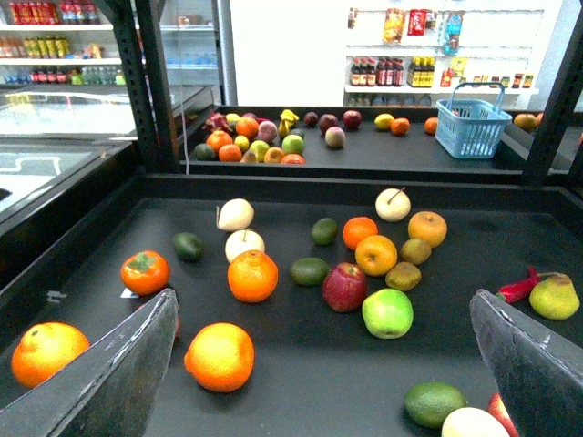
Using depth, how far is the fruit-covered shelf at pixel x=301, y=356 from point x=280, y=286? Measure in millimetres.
~176 mm
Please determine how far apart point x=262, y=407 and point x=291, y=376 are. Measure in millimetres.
~66 mm
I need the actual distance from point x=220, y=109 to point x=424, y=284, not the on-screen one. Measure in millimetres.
~1460 mm
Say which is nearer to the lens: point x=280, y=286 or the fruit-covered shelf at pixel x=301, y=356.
the fruit-covered shelf at pixel x=301, y=356
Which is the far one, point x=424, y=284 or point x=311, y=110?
point x=311, y=110
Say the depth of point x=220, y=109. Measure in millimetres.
~1853 mm
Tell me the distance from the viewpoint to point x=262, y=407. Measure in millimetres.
~518 mm
